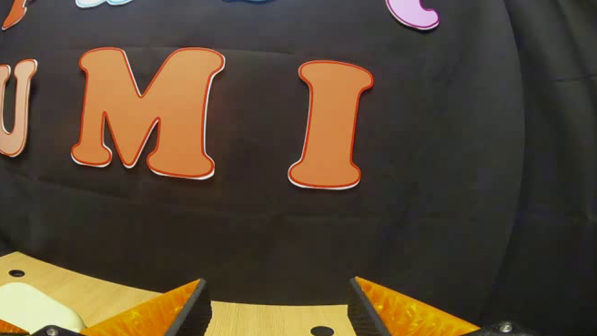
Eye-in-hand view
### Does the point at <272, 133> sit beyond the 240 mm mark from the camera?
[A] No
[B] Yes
B

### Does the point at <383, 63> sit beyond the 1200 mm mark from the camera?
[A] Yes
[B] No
B

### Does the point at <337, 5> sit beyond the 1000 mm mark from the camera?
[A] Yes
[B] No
B

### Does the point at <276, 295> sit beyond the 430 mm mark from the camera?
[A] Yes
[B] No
A

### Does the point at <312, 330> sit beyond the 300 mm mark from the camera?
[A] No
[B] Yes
B

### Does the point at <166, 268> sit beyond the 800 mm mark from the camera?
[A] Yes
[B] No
B

